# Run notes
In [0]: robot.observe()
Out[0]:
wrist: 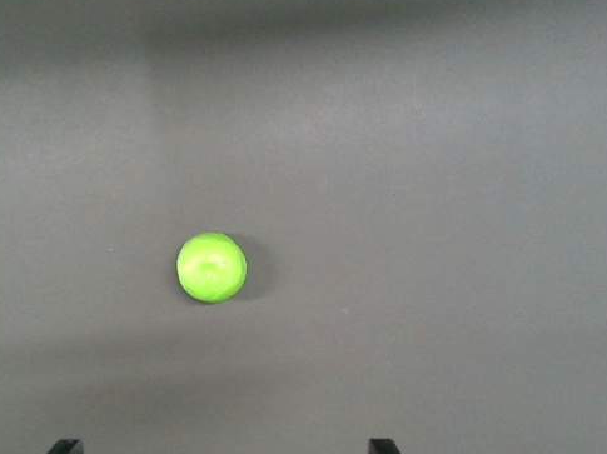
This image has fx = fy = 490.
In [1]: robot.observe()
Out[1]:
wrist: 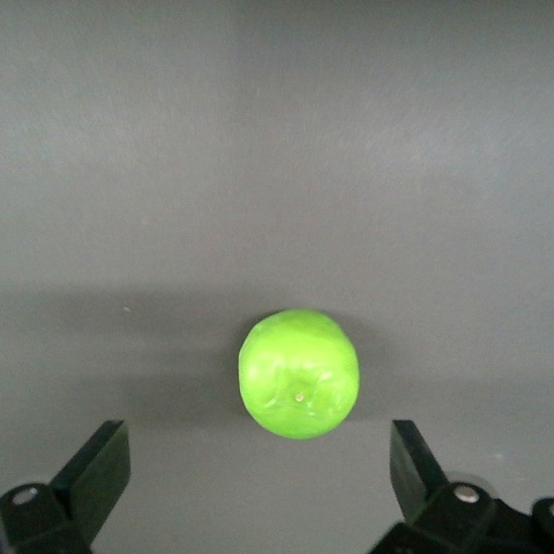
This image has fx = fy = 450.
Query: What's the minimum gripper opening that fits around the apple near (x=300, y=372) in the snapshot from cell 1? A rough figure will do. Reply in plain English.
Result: Looks like 3 in.
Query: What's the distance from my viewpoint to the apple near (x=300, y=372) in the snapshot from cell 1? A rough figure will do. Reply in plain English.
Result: Estimated at 10 in.
